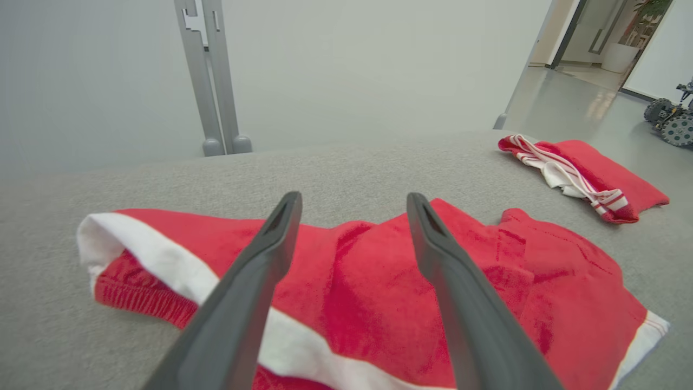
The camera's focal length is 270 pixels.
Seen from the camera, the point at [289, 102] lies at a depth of 641 millimeters.
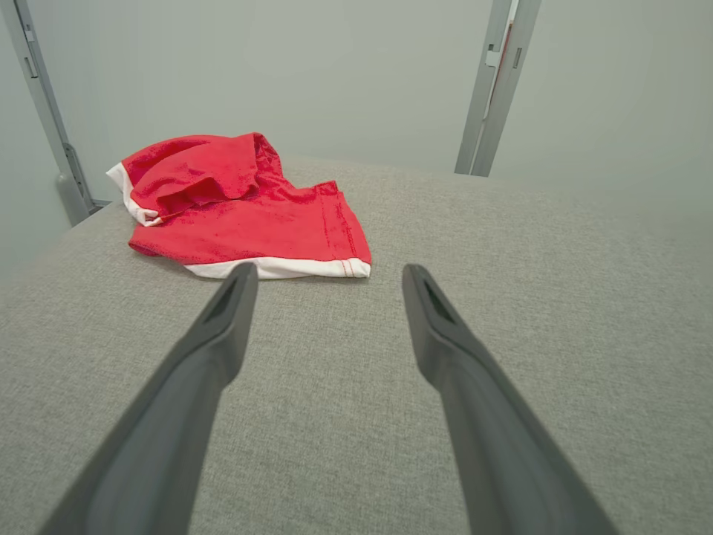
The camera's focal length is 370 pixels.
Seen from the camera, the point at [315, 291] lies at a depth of 268 millimeters.
